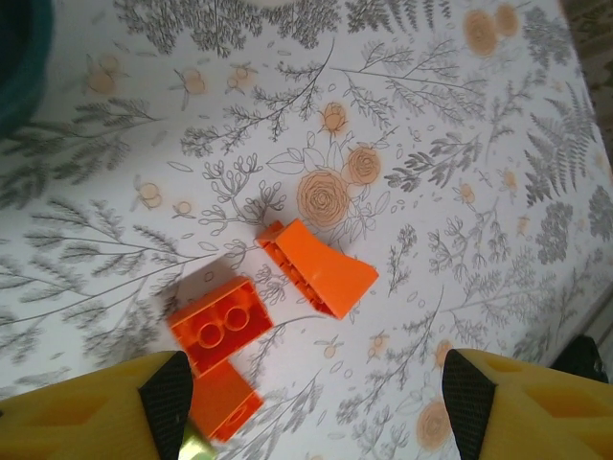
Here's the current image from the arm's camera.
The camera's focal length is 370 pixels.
Q1. Looking at this photo, what's the depth of the orange brick at (220, 324)? (in centimetres)
A1. Somewhere near 19.7 centimeters.

Q2. What depth does the camera see the orange wedge at (320, 268) at? (in centimetres)
A2. Around 21.2 centimeters.

Q3. Check whether the distance from the camera to the spot at pixel (55, 361) exceeds 10 centimeters. Answer yes or no.
A3. yes

Q4. 50 centimeters — is the spot at pixel (142, 292) closer than that to the camera? Answer yes or no.
A4. yes

Q5. Identify the one closer to the camera: the spot at pixel (455, 241) or the spot at pixel (301, 215).
A5. It's the spot at pixel (301, 215).

